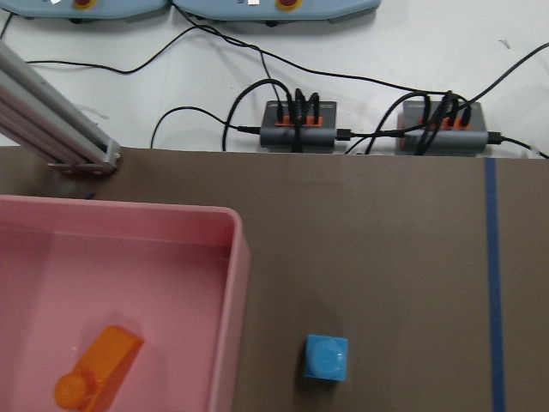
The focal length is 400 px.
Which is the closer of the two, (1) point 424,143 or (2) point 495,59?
(1) point 424,143

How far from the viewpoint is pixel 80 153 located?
1.245 feet

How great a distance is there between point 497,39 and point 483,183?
27.6 centimetres

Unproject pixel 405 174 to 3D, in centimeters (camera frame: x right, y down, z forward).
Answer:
(12.5, -2.9, 38.2)

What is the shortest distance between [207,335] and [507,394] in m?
0.255

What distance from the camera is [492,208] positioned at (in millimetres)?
364

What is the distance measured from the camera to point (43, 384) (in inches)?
14.18

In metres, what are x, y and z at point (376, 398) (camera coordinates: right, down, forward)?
(0.084, 0.161, 0.330)

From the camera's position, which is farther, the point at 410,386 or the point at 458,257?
the point at 458,257

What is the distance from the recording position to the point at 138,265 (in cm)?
38.3

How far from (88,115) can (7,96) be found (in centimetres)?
31.1

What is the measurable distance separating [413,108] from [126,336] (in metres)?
0.408

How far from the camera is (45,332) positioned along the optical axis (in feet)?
1.226

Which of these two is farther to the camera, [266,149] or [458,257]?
[266,149]

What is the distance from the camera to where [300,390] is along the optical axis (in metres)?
0.337

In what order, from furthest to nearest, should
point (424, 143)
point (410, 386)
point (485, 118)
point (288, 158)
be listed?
point (485, 118), point (424, 143), point (288, 158), point (410, 386)

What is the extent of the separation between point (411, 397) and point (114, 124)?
495 mm

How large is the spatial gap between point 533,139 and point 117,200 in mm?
489

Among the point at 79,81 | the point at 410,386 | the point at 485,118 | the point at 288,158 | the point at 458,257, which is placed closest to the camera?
the point at 410,386

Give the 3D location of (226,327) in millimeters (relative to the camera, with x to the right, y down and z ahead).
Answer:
(-32, 82, 264)

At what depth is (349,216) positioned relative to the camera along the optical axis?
37.6cm

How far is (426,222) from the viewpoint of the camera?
1.203 feet

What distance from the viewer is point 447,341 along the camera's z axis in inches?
13.24
